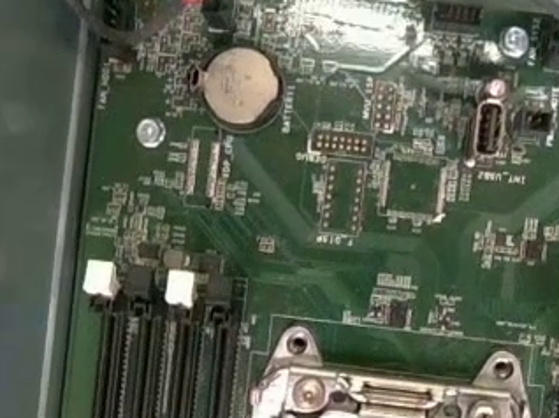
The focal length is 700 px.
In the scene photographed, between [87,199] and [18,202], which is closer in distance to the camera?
[18,202]

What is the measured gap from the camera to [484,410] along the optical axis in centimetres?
17.2

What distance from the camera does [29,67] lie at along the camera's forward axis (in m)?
0.17

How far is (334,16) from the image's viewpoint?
0.635 ft

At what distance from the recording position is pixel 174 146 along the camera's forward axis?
19.5 cm

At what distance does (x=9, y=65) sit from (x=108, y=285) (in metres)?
0.05

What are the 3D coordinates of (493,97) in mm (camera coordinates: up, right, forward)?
(28, 54, 176)

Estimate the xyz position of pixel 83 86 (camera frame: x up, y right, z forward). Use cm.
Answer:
(3.2, -5.1, 19.5)

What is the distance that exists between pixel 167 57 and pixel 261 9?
2.8 cm

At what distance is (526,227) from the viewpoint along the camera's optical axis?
7.20 inches

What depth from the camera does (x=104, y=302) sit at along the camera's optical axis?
17.9 cm

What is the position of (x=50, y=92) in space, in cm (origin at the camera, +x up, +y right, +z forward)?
(2.8, -5.5, 18.0)

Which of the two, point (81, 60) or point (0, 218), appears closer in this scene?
point (0, 218)

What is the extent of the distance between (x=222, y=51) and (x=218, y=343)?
7.7 centimetres

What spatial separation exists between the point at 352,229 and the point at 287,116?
0.04m

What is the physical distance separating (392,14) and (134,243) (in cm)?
9.3

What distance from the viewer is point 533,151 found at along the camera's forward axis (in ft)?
0.60

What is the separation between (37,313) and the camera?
182 mm

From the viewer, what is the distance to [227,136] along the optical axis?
0.637ft

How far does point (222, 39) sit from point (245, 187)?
0.04 metres

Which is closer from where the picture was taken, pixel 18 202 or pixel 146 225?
pixel 18 202
